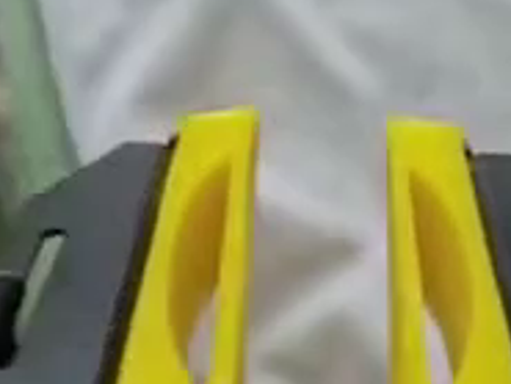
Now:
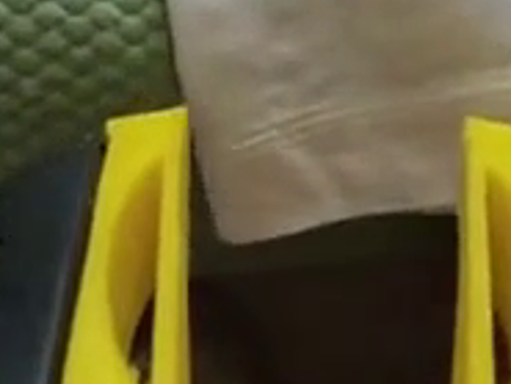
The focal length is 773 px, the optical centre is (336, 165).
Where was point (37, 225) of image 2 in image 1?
moved
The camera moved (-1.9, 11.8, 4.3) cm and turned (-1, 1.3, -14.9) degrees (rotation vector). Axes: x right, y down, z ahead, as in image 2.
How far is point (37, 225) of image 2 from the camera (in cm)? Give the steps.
Same point in image 1: it moved, so can't triangulate
Depth ≈ 9.5 cm
